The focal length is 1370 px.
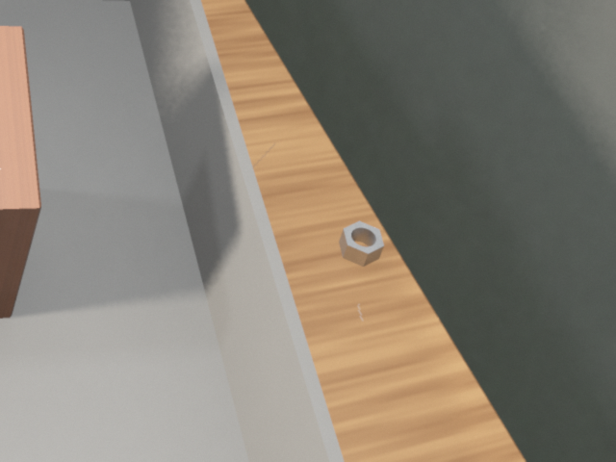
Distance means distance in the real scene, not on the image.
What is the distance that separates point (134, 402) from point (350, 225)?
0.427 ft

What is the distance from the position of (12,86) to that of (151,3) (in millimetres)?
179

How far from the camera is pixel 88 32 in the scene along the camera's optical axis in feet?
2.065

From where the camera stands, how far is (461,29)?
0.823 m

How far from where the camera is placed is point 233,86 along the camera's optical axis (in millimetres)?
631

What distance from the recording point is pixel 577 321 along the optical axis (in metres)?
0.766

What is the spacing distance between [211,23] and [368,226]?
14.8cm

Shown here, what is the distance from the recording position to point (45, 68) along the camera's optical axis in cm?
60.6

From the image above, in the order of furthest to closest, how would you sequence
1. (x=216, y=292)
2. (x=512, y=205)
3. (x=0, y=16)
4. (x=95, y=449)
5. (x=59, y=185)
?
(x=512, y=205) → (x=0, y=16) → (x=59, y=185) → (x=216, y=292) → (x=95, y=449)

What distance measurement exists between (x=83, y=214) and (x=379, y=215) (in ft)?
1.391

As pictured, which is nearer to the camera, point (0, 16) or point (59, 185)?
point (59, 185)

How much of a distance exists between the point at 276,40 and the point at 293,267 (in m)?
0.517

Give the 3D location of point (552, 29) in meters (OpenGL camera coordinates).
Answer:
(0.133, 0.110, -0.743)

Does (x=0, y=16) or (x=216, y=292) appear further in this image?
(x=0, y=16)

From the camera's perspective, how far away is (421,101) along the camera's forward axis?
87.8 centimetres

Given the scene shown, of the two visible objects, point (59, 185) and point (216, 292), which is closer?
point (216, 292)

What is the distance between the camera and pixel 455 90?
83.9 centimetres

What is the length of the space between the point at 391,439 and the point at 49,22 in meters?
0.257

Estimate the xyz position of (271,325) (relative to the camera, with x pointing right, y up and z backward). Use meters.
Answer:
(-0.012, -0.032, -0.456)

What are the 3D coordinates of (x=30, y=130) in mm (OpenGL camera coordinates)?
(-88, 32, -435)

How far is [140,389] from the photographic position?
498mm

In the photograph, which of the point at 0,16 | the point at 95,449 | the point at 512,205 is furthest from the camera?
the point at 512,205

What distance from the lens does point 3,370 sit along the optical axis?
491 millimetres
